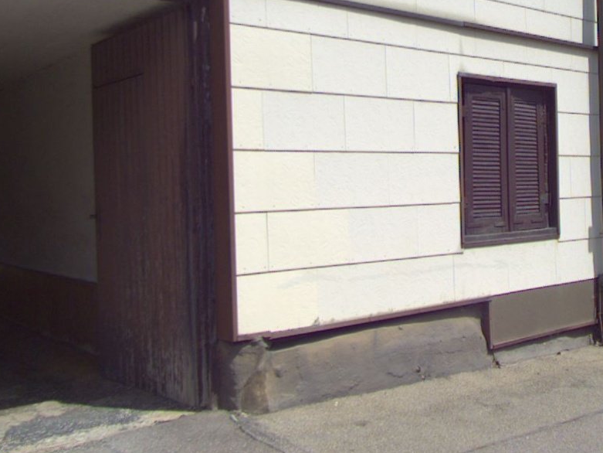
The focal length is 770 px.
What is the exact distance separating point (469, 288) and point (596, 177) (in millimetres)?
1856

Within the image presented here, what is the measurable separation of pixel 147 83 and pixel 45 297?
329 cm

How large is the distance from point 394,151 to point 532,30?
184 centimetres

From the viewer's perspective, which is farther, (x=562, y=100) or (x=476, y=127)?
(x=562, y=100)

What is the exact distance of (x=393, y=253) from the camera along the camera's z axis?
5.19 metres

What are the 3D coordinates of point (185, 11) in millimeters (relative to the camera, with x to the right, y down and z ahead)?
(-668, -1214, 4598)

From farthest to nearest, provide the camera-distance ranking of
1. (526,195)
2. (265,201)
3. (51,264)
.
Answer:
(51,264) > (526,195) > (265,201)

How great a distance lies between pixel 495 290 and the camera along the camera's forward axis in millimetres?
5766

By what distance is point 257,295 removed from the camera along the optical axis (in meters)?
4.58

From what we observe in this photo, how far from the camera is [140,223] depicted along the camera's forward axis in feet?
17.1

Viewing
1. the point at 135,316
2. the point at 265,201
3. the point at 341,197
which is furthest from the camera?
the point at 135,316

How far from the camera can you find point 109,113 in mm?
5480

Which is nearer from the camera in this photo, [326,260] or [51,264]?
[326,260]

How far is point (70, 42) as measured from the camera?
20.4 ft

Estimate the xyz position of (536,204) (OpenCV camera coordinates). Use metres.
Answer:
(1.91, -0.17, 6.05)

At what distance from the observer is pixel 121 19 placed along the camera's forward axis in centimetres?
543

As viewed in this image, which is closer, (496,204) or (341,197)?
(341,197)

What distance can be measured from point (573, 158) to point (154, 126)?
11.5ft

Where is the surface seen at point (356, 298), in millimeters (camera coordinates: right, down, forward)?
(369, 452, 5012)

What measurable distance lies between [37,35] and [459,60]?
122 inches

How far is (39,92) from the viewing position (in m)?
7.62

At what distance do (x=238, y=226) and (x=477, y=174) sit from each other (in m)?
2.06

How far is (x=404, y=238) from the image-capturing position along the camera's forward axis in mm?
5249
